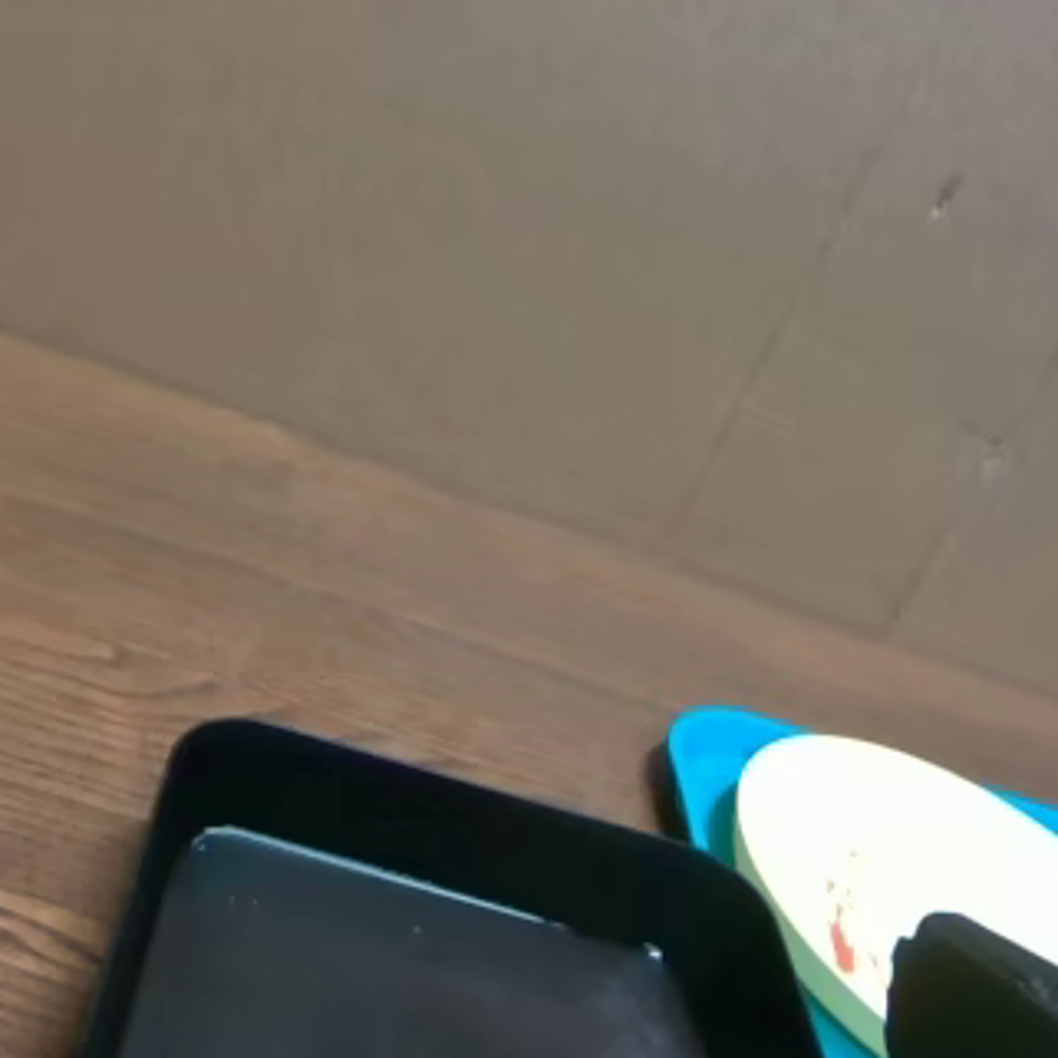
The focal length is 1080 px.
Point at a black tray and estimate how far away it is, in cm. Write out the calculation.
Location: (575, 993)
Opposite edges: (117, 947), (782, 947)
Size in pixels = 782 - 117 = 665 px
Real size ≈ 19.2 cm
Distance from the camera = focal length * real size / size in pixels = 1080 * 19.2 / 665 = 31.2 cm
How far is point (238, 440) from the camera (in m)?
0.592
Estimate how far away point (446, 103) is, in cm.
54.2
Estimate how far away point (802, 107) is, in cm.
52.7
